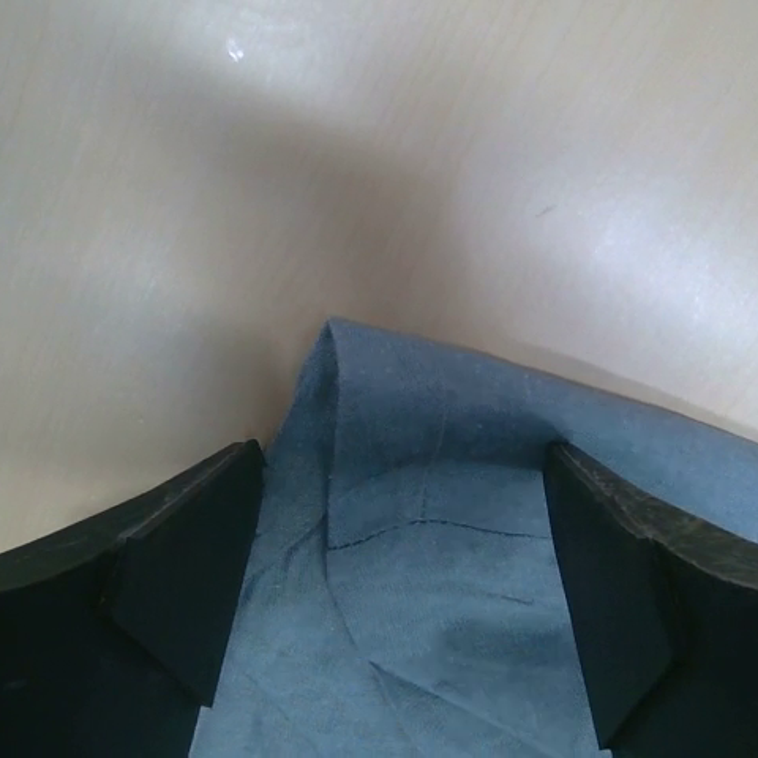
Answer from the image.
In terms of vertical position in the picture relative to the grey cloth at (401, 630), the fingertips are further up.
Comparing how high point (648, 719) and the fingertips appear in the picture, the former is lower.
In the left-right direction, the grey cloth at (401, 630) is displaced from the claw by 0.1 cm to the left.
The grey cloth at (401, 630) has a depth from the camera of 16.8 cm.
